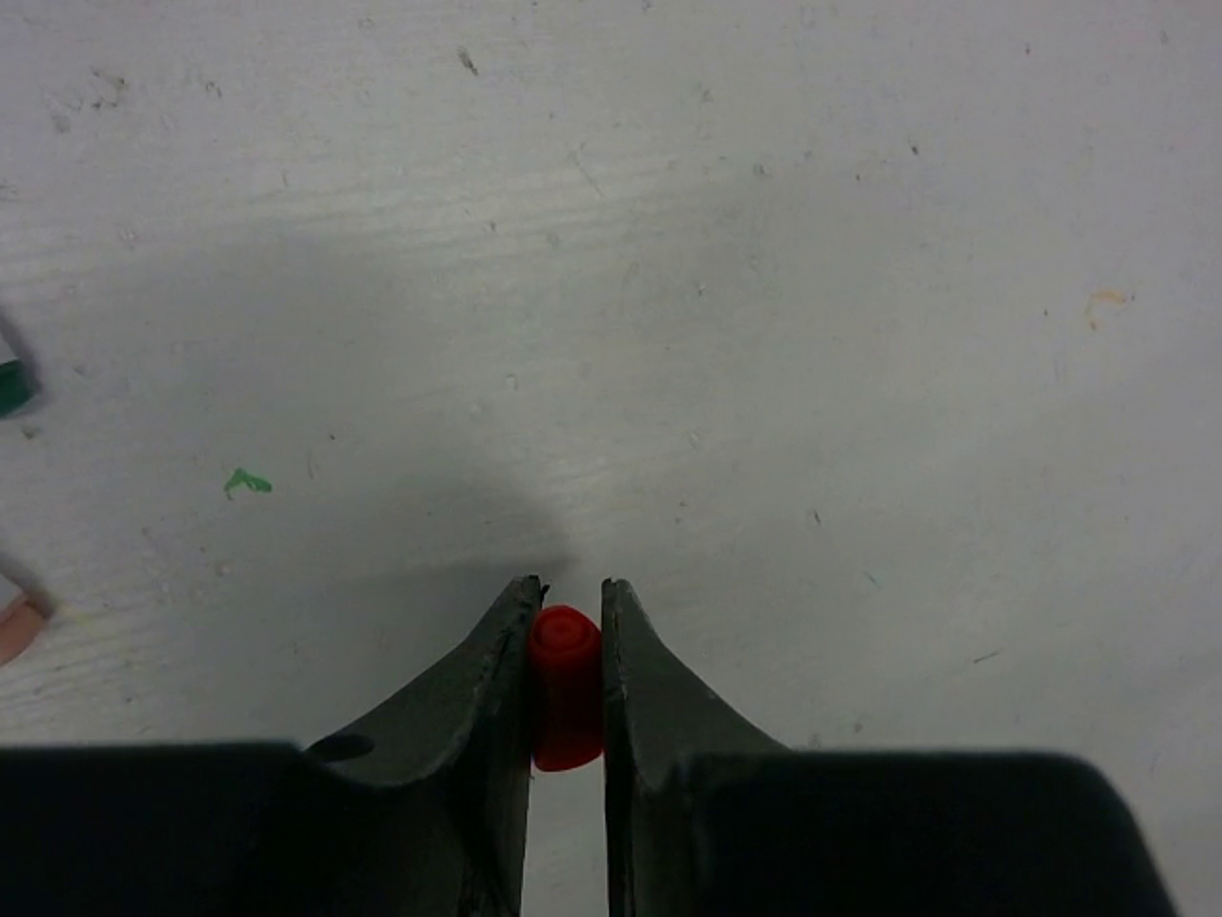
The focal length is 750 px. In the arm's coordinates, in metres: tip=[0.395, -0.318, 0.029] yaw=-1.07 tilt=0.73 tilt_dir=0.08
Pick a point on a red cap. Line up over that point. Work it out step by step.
Red cap: at (566, 640)
Spot straight below the gripper: (555, 559)
Offset right in the picture ≈ -0.011 m
Offset up in the picture ≈ 0.001 m
Picture right, in the arm's axes = (cos(yaw), sin(yaw)) = (cos(-1.07), sin(-1.07)) = (0.480, -0.877)
Picture up, in the arm's axes = (-sin(yaw), cos(yaw)) = (0.877, 0.480)
Move = offset right * picture right + offset up * picture up = -0.011 * (0.480, -0.877) + 0.001 * (0.877, 0.480) = (-0.004, 0.010) m
Target = tip + move = (0.395, -0.318) + (-0.004, 0.010) = (0.391, -0.308) m
Distance to move = sqrt((-0.004)^2 + 0.010^2) = 0.011 m
Already lined up (within 0.02 m)? 0.011 < 0.02, so yes
